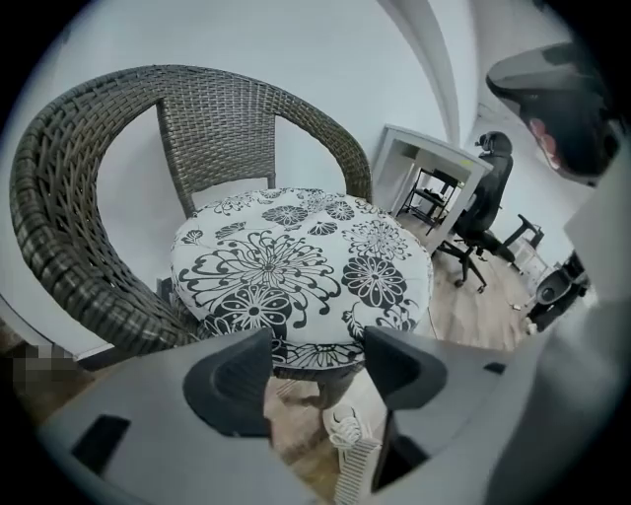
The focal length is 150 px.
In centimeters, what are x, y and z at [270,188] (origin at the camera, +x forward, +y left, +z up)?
(38.5, 13.1, 17.7)

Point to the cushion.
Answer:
[295, 265]

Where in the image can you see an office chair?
[482,213]

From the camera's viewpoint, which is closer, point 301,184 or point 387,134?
point 301,184

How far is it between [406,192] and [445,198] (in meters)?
0.632

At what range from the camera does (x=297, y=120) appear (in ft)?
1.045

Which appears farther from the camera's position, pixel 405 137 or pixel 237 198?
pixel 405 137

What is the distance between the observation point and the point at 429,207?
6.422 ft

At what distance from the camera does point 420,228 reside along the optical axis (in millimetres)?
1679

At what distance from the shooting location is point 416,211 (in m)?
1.956

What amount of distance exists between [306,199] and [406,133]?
2.553 feet

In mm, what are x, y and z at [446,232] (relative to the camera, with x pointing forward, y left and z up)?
(674, -713, 113)

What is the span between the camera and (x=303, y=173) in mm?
543

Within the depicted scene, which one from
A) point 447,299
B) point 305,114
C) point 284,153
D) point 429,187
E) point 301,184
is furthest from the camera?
point 429,187

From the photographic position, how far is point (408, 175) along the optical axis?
49.16 inches

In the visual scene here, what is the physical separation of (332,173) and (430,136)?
559mm

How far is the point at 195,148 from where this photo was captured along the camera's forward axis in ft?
0.622

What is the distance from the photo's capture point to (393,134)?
0.665 metres

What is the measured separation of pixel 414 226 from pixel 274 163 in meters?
1.855
